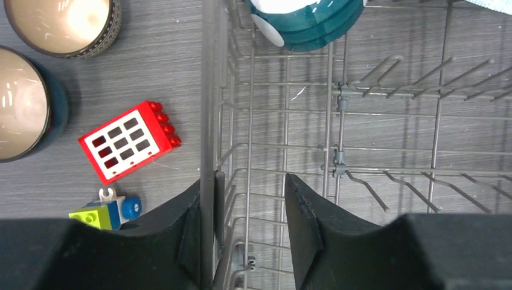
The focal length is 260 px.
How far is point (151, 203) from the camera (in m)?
0.341
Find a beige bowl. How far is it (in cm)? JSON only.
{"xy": [68, 28], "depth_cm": 30.8}
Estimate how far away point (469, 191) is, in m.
0.331
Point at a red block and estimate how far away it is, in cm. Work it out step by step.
Location: (136, 138)
Endpoints: (90, 162), (168, 120)
Size in the image = √((168 − 90)² + (162 − 120)²) = 89 px
Actual size ≈ 10.2 cm
Distance from the camera = focal length × actual size ÷ size in the image = 260 × 10.2 ÷ 89 = 29.8 cm
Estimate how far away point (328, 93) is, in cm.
32.5
